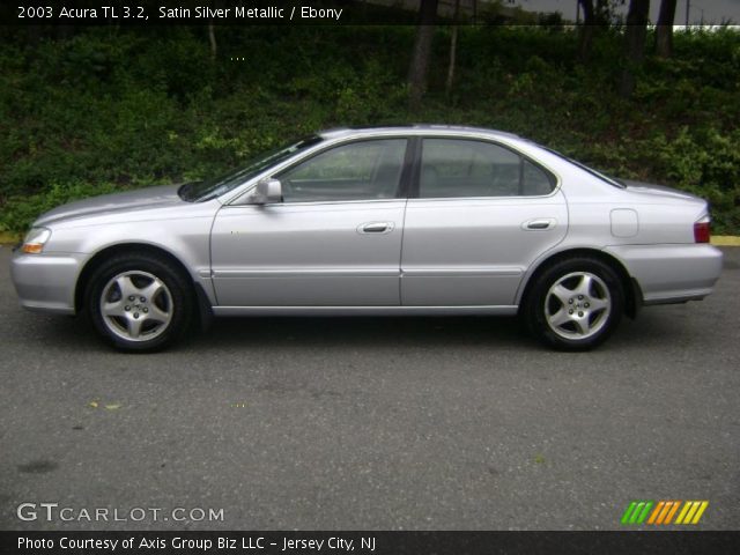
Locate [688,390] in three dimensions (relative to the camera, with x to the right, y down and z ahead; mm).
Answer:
(1932, 684, 5113)

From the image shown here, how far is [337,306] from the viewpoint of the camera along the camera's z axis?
559 cm

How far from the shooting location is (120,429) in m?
4.38

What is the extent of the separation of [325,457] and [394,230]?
187 cm

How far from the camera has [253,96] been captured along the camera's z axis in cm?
1278

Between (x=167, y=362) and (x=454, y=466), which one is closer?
(x=454, y=466)

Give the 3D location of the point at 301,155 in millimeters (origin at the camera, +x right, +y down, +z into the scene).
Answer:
(-461, -818, 5652)

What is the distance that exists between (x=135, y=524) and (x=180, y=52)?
10.7 metres

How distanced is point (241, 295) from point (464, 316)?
5.39ft

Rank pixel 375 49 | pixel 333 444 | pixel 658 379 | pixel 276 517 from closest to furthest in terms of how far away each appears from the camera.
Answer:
1. pixel 276 517
2. pixel 333 444
3. pixel 658 379
4. pixel 375 49

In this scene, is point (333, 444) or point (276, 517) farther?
point (333, 444)

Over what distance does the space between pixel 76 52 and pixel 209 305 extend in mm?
8897

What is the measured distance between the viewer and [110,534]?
3389mm

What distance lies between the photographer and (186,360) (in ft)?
18.0

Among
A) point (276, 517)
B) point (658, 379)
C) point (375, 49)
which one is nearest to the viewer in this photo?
point (276, 517)

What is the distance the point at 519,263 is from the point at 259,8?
34.4 ft

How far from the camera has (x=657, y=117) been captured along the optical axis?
12.7 metres

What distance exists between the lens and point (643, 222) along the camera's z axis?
5652 mm

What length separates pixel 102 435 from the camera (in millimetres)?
4305

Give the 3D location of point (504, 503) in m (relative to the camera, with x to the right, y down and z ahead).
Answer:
(0.59, 0.99, 3.68)

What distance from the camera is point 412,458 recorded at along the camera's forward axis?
4.09 m

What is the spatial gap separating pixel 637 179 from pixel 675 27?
768 cm

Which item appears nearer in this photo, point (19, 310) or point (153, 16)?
point (19, 310)
